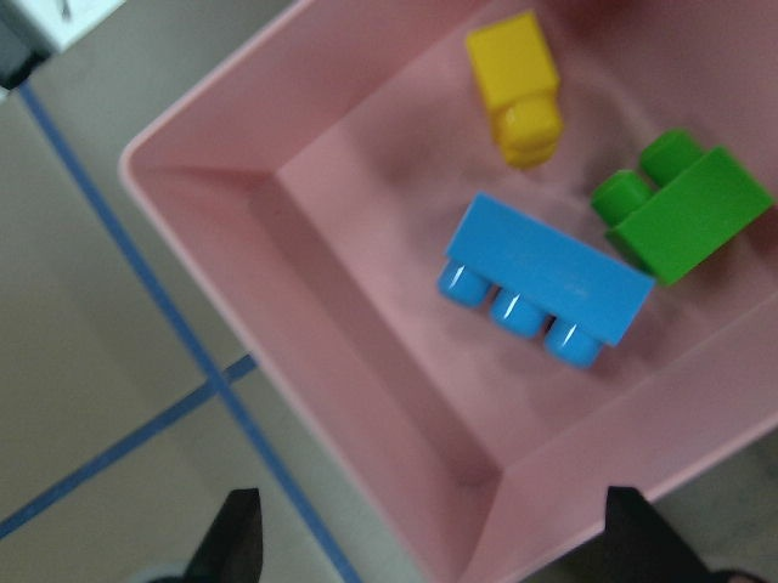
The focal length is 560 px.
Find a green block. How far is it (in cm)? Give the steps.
Pixel: (669, 230)
Edges: (641, 159), (716, 249)
Size in pixels = sqrt((716 - 641)^2 + (249 - 159)^2) = 117 px
Real size: about 5.8 cm
Depth = focal length * real size / size in pixels = 560 * 5.8 / 117 = 27.8 cm
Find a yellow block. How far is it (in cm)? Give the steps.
Pixel: (514, 69)
Edges: (484, 102), (558, 80)
Size in pixels = sqrt((558 - 484)^2 + (102 - 80)^2) = 77 px
Real size: about 3.5 cm
Depth = focal length * real size / size in pixels = 560 * 3.5 / 77 = 25.5 cm
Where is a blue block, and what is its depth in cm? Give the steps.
Pixel: (547, 273)
Edges: (453, 238), (626, 329)
Size in pixels = sqrt((626 - 453)^2 + (329 - 238)^2) = 195 px
Real size: about 9.6 cm
Depth = focal length * real size / size in pixels = 560 * 9.6 / 195 = 27.6 cm
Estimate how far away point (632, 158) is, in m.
0.305
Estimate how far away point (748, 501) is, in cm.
30.1
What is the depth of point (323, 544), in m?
0.340
